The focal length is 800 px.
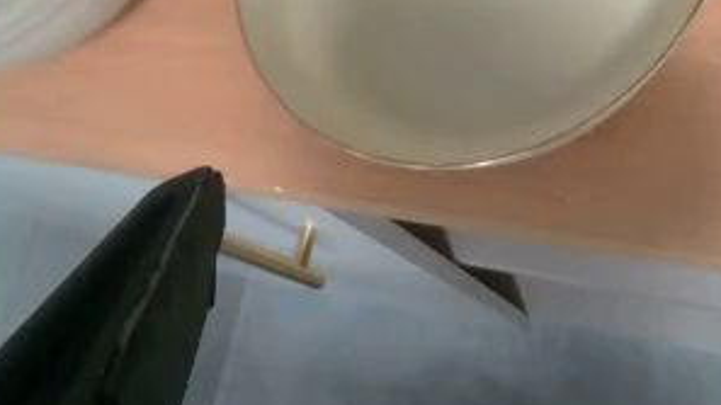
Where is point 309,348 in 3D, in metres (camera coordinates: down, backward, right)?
(0.199, -1.098, -0.066)

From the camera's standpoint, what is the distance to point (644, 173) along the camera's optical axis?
9.01 inches

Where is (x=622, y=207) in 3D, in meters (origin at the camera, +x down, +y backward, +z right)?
(0.002, -0.228, 0.078)

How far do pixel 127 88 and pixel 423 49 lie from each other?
0.116m

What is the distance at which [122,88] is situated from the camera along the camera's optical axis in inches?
12.30

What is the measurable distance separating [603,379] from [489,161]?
786mm

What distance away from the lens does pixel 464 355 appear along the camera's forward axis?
1.010m

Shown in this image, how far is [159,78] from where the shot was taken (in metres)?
0.308

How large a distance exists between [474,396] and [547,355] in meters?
0.108

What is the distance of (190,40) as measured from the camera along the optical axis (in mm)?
309

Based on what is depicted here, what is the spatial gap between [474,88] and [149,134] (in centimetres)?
12.1

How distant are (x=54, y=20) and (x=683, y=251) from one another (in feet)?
0.699

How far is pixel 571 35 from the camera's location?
252mm

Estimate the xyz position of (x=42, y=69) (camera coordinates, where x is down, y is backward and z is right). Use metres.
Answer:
(-0.052, -0.331, -0.123)

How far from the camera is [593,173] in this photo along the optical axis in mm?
235

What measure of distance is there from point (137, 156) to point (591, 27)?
0.546 ft

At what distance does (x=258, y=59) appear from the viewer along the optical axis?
26.5 centimetres

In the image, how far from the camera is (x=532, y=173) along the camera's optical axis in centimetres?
24.2
